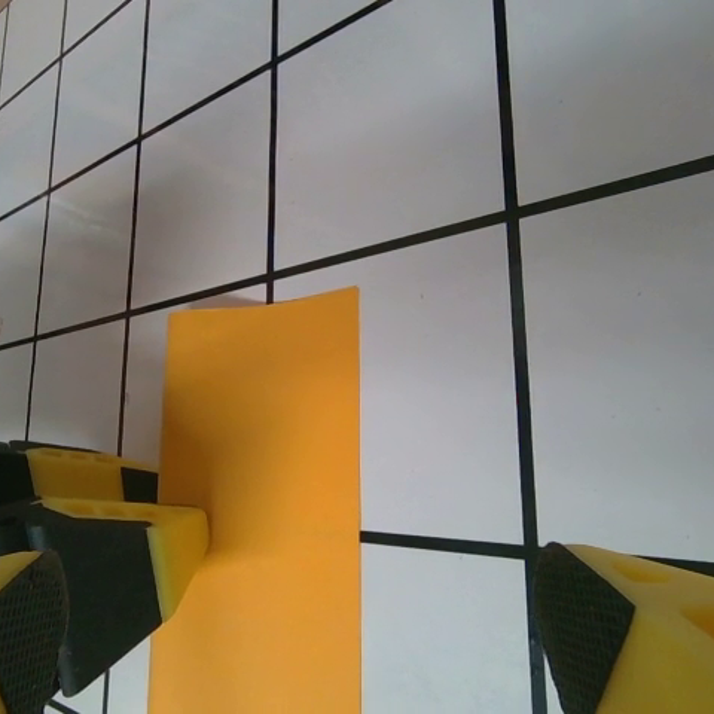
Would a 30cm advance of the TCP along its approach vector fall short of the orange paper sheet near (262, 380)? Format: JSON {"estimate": false}
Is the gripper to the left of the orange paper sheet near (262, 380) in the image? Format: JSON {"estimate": false}
